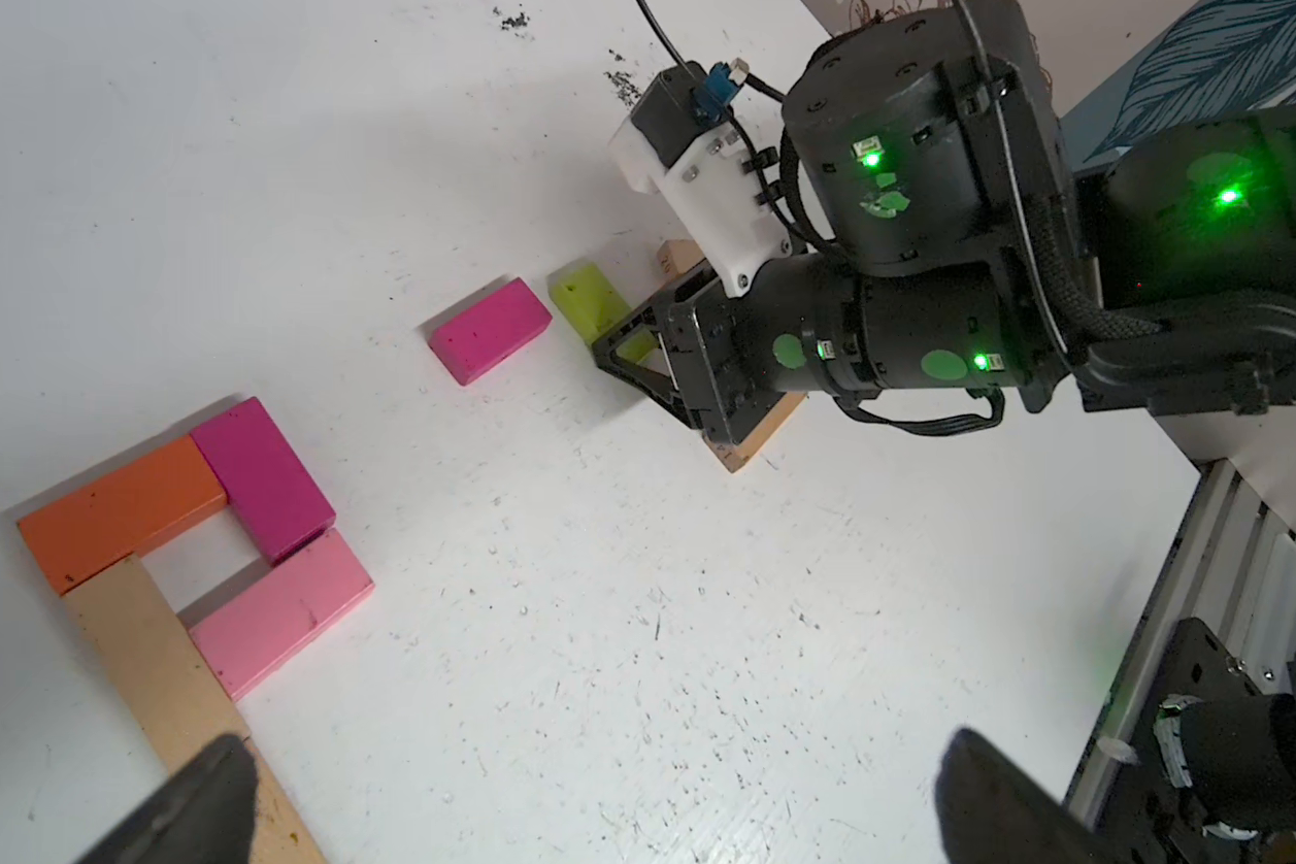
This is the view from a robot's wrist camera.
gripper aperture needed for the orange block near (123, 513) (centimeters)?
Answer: ~3.3 cm
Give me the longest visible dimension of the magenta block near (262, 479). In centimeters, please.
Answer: ~6.1 cm
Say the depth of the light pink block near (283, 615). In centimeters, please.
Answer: ~26.1 cm
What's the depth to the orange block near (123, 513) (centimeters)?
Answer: ~25.6 cm
